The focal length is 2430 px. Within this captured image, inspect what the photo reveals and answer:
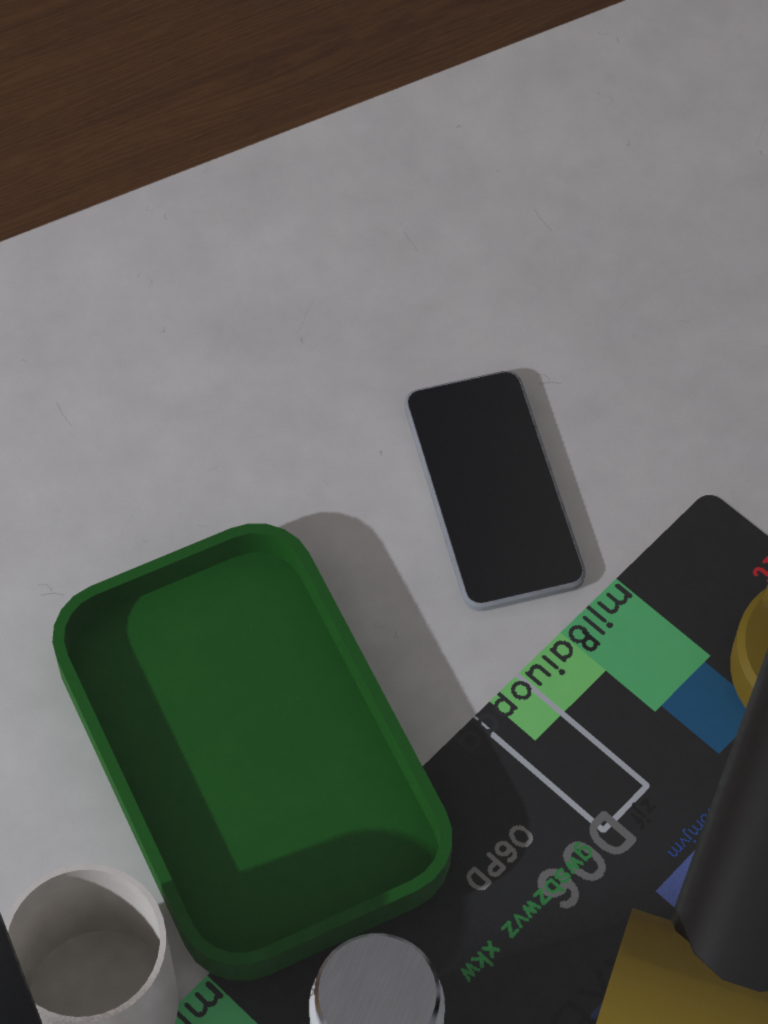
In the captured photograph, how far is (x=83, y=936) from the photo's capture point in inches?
50.40

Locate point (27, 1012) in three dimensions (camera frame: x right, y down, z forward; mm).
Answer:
(-160, 225, 1092)

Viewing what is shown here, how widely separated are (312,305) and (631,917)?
30.15 inches

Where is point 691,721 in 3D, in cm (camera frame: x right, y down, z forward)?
(17.1, 11.6, 134.8)

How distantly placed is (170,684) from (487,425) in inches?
9.65

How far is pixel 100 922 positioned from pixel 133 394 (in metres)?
0.34

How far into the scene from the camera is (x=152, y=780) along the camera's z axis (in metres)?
1.32

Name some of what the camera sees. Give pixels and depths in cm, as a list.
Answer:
- tray (251,751): 133.3 cm

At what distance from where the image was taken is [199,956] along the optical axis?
126.3 cm

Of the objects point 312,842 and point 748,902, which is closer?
point 748,902

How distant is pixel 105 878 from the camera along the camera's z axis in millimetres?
1211

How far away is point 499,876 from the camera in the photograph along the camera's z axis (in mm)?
1303

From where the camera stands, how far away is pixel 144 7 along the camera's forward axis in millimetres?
2382

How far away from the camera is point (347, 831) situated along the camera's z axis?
4.301 feet

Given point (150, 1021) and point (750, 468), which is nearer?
point (150, 1021)

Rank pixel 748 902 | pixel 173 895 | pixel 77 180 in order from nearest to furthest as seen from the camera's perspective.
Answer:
1. pixel 748 902
2. pixel 173 895
3. pixel 77 180

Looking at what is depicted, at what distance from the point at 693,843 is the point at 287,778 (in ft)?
0.73

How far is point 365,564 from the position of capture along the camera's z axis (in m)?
1.39
